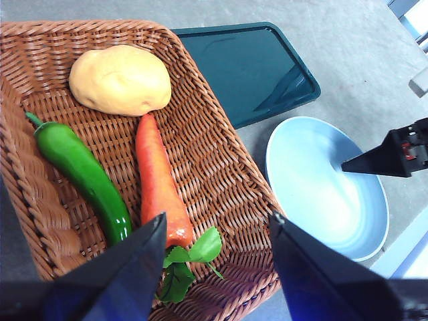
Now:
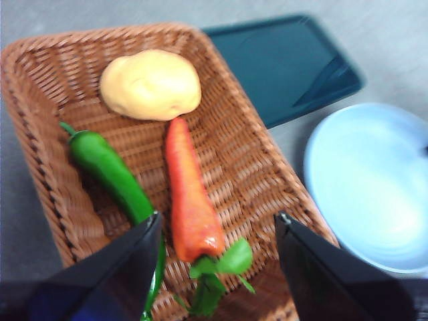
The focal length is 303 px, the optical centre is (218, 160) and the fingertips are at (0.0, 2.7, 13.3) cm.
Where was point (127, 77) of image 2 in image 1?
[99, 71]
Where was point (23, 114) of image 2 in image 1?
out of view
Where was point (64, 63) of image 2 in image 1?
[31, 52]
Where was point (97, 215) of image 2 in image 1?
[63, 208]
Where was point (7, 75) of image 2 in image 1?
out of view
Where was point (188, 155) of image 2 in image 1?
[159, 150]
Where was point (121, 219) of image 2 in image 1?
[88, 213]
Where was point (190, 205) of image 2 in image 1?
[161, 199]
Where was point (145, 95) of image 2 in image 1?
[117, 90]
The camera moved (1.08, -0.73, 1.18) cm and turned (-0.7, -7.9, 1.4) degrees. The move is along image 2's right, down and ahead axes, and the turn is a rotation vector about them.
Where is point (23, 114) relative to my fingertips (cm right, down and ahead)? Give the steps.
In image 1: out of view, so can't triangulate
Depth ≈ 22.8 cm
Right of the camera = (x - centre x) × depth / focal length = (23 - 218) × 22.8 / 303 = -14.7 cm
Down from the camera = (y - centre y) × depth / focal length = (114 - 160) × 22.8 / 303 = -3.5 cm
Offset = (right, down, depth) - fingertips = (-14.7, -3.5, 22.8) - (0.0, 2.7, 13.3) = (-14.7, -6.2, 9.5) cm
Would the fingertips close on that exact spot? no
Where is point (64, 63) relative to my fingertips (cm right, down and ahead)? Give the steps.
In image 1: (31, 52)
Lens distortion: small
With the camera's turn undone = (31, 52) rotated by (0.7, 7.9, -1.4) degrees = (81, 59)
Shift in x = 81 - 64 = 17 px
Pixels from centre = 81 - 218 = -137 px
Depth = (focal length × move right - pixels from centre × move ahead) / shift = (303 × 1.08 - (-137) × 1.18) / 17 = (327.24 - (-161.66)) / 17 = 488.9 / 17 = 28.8 cm
Right of the camera = (x - centre x) × depth / focal length = (64 - 218) × 28.8 / 303 = -14.6 cm
Down from the camera = (y - centre y) × depth / focal length = (63 - 160) × 28.8 / 303 = -9.2 cm
Offset = (right, down, depth) - fingertips = (-14.6, -9.2, 28.8) - (0.0, 2.7, 13.3) = (-14.6, -11.9, 15.5) cm
Would the fingertips close on that exact spot? no
